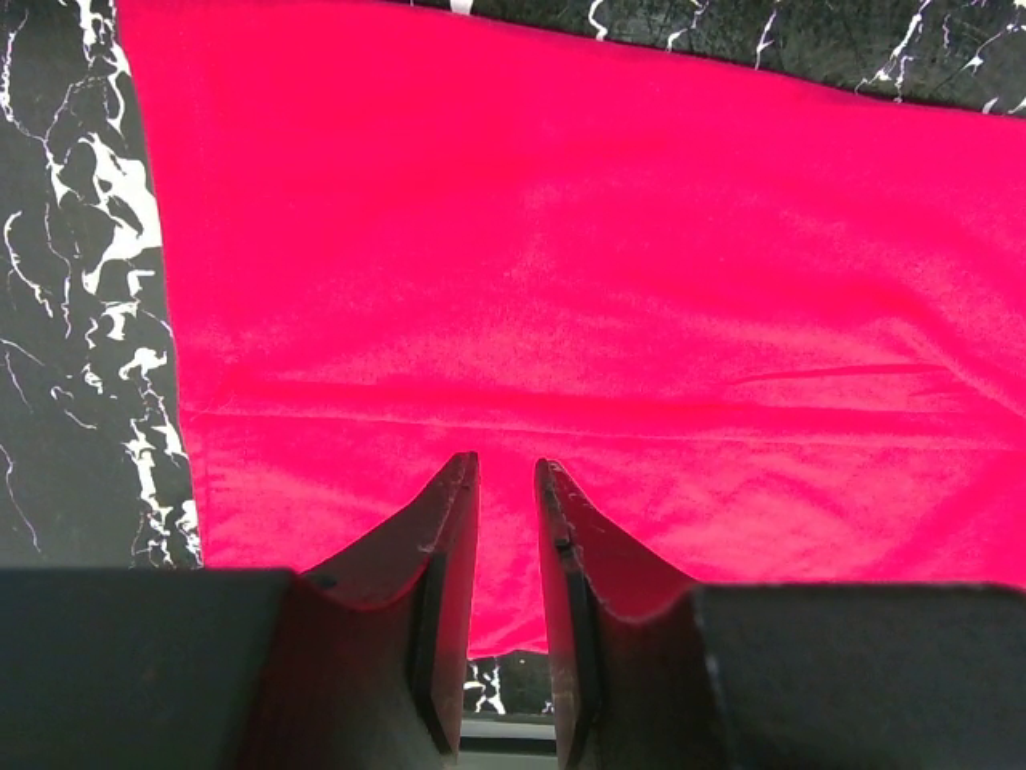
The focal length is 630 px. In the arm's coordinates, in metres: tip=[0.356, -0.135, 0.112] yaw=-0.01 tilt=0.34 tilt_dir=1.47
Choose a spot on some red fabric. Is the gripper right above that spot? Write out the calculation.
Red fabric: at (722, 287)
Where the gripper would land: (502, 310)
Offset right in the image ~ 0.080 m
Offset up in the image ~ 0.011 m
Image right, in the arm's axes = (cos(yaw), sin(yaw)) = (cos(-0.01), sin(-0.01)) = (1.000, -0.010)
Image up, in the arm's axes = (-sin(yaw), cos(yaw)) = (0.010, 1.000)
Move = offset right * image right + offset up * image up = 0.080 * (1.000, -0.010) + 0.011 * (0.010, 1.000) = (0.080, 0.010) m
Target = tip + move = (0.356, -0.135) + (0.080, 0.010) = (0.436, -0.125) m
Length of the move = sqrt(0.080**2 + 0.010**2) = 0.081 m
Lined up (within 0.02 m)? 0.081 >= 0.02, so no
